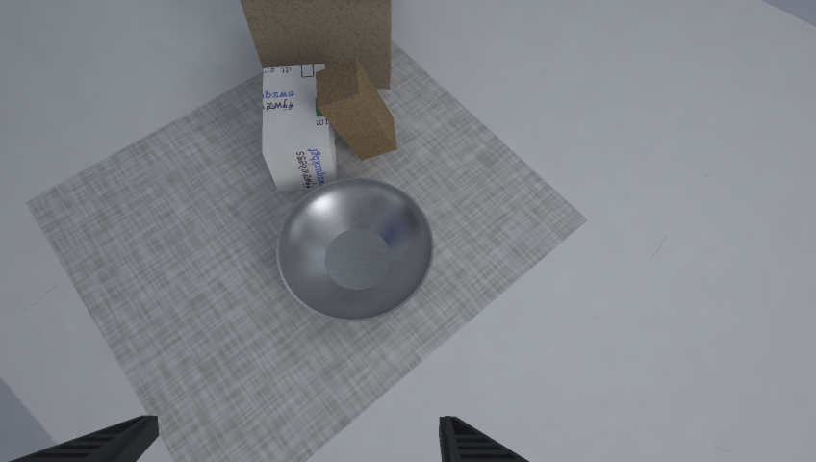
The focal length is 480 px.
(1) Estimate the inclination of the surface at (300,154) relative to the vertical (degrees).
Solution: 2°.
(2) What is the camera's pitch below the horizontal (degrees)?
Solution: 65°.
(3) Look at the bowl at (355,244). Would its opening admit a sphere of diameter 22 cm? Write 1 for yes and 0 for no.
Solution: 0
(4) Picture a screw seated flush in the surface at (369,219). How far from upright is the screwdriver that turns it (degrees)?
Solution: 31°.
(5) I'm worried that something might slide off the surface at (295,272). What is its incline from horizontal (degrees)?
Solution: 42°.
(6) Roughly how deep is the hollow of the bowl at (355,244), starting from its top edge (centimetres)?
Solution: 3 cm.
